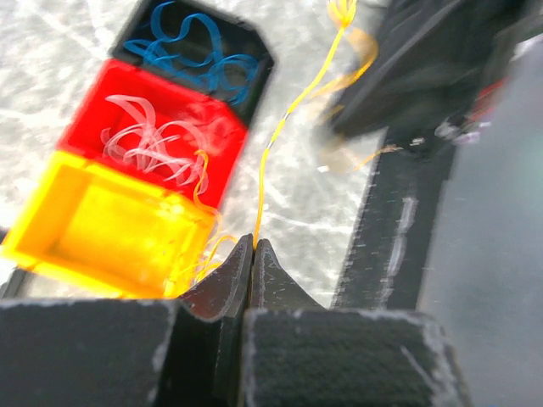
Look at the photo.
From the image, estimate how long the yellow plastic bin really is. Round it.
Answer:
7 inches
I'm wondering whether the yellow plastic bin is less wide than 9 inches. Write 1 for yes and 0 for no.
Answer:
1
